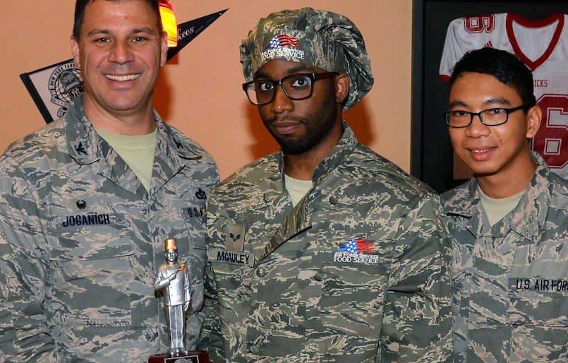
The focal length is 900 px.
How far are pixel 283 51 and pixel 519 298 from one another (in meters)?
0.76

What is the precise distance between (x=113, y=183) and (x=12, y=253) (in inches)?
11.2

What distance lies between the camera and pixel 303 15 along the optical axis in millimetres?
2051

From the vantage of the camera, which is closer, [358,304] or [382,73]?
[358,304]

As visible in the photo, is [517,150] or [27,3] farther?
[27,3]

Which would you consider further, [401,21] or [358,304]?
[401,21]

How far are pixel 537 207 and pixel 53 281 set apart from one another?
44.7 inches

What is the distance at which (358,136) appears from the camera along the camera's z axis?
4496mm

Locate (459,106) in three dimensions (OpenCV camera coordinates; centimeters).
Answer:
(40, -17, 210)

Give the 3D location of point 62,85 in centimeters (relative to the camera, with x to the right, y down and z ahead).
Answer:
(-106, -45, 436)

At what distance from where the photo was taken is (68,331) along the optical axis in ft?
6.87

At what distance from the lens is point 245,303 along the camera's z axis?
79.6 inches

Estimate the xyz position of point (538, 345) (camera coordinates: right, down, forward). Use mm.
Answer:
(570, 367, 1994)

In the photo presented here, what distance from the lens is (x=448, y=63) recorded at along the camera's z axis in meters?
4.41

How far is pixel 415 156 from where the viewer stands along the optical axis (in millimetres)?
4432

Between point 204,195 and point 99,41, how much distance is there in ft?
1.46

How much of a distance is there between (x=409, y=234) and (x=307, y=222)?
223 millimetres

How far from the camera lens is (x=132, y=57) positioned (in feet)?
7.09

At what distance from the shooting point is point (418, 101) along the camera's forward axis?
4.42m

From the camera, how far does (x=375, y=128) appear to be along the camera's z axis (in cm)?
445

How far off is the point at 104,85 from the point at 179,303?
56cm
